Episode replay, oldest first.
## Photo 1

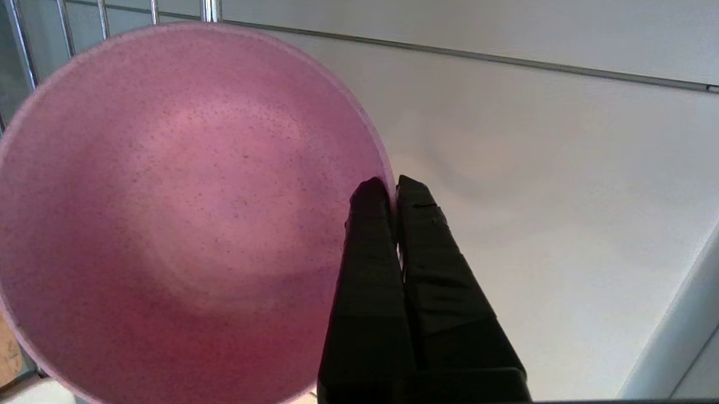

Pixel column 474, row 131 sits 19.9 centimetres from the camera.
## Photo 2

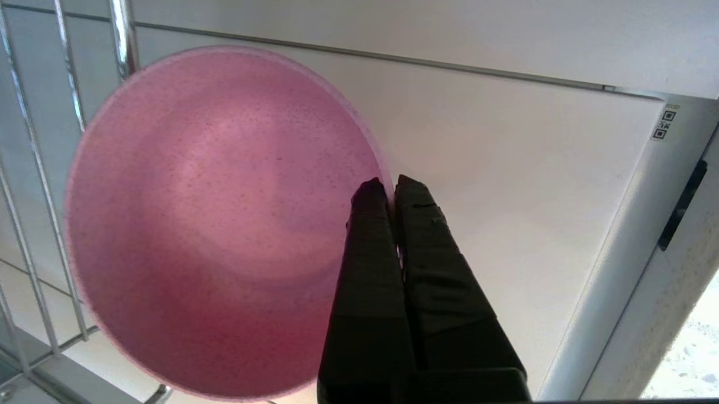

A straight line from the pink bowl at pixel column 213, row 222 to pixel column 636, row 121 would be 19.2 centimetres long.
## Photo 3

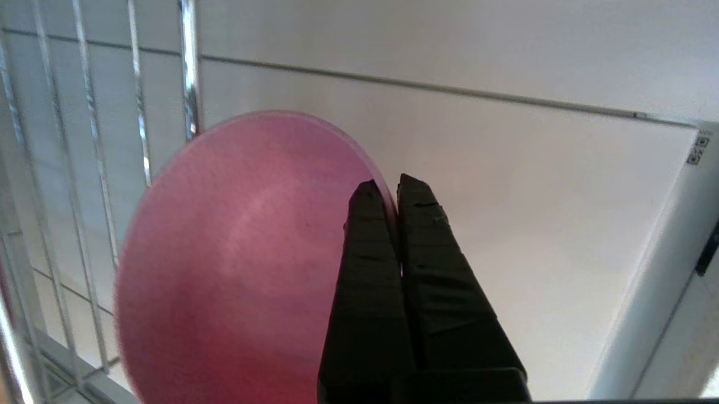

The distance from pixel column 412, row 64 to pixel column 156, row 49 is 21.4 centimetres.
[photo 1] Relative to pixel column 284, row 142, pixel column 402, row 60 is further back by 4.9 centimetres.
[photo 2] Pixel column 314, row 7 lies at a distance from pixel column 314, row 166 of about 9.0 centimetres.
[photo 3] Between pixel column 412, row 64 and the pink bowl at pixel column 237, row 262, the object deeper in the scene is pixel column 412, row 64.
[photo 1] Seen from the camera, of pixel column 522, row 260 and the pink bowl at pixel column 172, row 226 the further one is pixel column 522, row 260.
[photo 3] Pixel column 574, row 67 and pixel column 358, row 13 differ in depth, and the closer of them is pixel column 574, row 67.
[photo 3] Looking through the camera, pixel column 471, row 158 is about 20.7 centimetres away.
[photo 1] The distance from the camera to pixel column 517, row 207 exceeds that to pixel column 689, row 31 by 5.7 centimetres.
